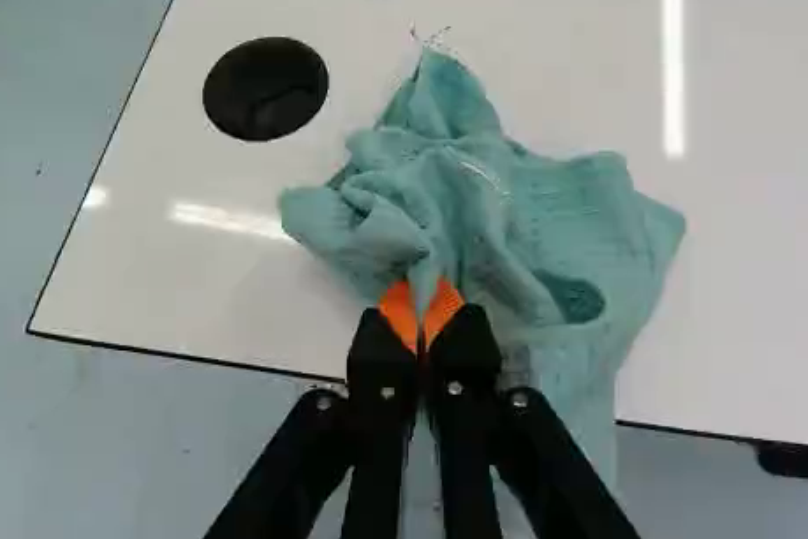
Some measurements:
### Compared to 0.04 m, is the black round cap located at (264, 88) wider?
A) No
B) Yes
B

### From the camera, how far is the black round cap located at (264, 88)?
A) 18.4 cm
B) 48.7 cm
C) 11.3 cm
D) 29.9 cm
D

